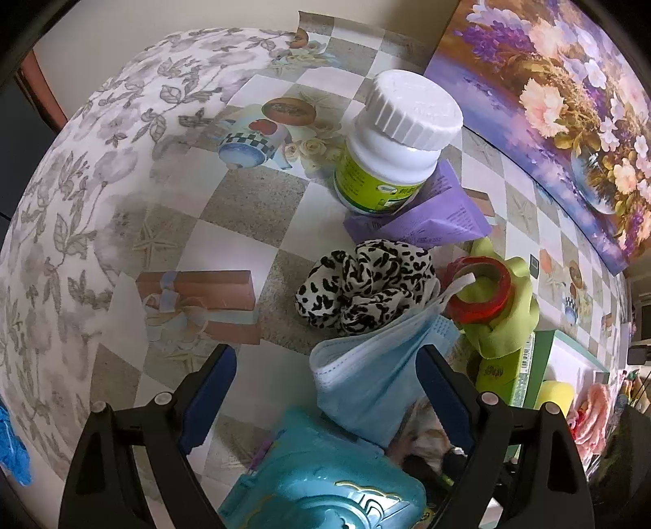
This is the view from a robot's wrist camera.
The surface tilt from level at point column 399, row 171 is 76 deg.
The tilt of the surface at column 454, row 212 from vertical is 78 deg.
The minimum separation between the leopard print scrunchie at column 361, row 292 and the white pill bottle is 25 millimetres.
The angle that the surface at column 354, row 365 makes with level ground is 23 deg.
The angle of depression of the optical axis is 73 deg.
